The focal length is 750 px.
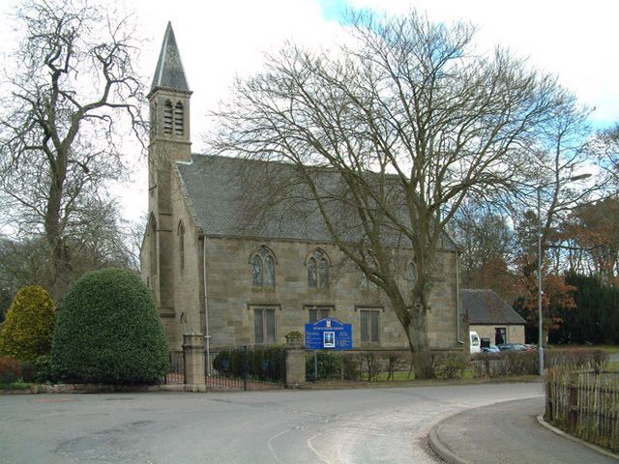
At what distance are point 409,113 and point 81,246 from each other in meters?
18.0

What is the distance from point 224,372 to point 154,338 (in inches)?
343

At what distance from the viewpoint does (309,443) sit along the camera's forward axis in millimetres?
13352

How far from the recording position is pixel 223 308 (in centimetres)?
3891

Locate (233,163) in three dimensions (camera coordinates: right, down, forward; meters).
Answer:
(-3.06, -2.75, 30.31)

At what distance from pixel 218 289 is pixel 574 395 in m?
27.1

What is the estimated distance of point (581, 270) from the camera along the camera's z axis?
219 ft

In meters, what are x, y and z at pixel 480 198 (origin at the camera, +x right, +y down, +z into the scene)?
(6.52, -1.28, 28.70)

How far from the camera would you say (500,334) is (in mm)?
61938

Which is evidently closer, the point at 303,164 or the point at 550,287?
the point at 303,164

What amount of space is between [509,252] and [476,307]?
15.4 meters

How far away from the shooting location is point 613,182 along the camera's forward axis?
44.0 m

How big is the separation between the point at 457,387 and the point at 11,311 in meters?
16.5

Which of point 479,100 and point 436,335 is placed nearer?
point 479,100

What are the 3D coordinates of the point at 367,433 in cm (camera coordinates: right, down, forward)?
(114, 400, 1491)

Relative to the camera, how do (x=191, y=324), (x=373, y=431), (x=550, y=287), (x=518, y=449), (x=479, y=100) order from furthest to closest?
(x=550, y=287) > (x=191, y=324) > (x=479, y=100) > (x=373, y=431) > (x=518, y=449)

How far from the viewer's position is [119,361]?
23.4 m

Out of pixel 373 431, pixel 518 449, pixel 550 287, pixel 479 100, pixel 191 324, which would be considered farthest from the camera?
pixel 550 287

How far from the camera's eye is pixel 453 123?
28.8 meters

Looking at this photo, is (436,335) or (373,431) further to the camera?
(436,335)

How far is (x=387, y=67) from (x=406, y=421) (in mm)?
15557

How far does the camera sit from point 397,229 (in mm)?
32906

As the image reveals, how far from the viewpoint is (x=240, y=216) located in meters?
34.6
